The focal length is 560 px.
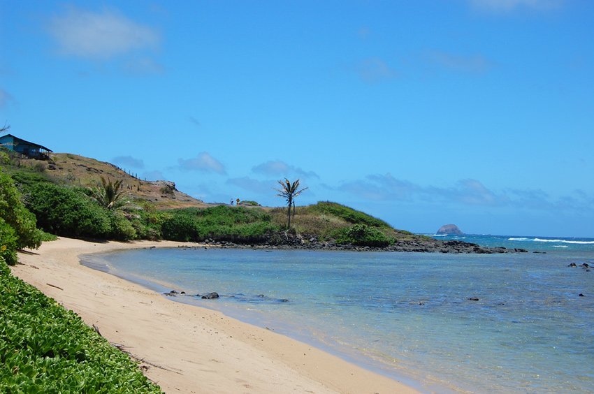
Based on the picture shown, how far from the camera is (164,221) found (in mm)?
51000

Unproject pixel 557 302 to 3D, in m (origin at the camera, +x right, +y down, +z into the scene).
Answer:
(9.12, 3.71, 19.45)

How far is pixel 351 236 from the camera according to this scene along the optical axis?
5781cm

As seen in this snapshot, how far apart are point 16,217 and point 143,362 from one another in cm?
1258

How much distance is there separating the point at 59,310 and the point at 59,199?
33.2m

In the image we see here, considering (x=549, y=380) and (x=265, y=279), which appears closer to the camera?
(x=549, y=380)

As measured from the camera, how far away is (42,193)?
124 feet

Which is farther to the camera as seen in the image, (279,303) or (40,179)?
(40,179)

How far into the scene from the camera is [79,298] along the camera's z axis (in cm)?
1080

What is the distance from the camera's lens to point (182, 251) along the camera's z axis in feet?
137

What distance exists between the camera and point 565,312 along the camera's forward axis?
17203mm

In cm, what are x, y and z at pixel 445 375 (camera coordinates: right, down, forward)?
(253, 304, 947)

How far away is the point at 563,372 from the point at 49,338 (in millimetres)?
8786

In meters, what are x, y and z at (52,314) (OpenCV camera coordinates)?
(-2.88, 1.38, 6.55)

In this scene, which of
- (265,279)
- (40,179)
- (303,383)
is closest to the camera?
(303,383)

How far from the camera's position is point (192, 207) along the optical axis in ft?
223

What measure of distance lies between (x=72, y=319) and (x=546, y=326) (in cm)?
1245

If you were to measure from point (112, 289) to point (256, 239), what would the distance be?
41213 millimetres

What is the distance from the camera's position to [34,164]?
70750 millimetres

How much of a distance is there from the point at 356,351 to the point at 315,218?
52059mm

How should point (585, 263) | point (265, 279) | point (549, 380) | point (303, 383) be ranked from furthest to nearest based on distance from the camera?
point (585, 263) > point (265, 279) > point (549, 380) > point (303, 383)

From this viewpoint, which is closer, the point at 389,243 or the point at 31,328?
the point at 31,328

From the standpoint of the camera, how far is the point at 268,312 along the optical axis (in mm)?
15195
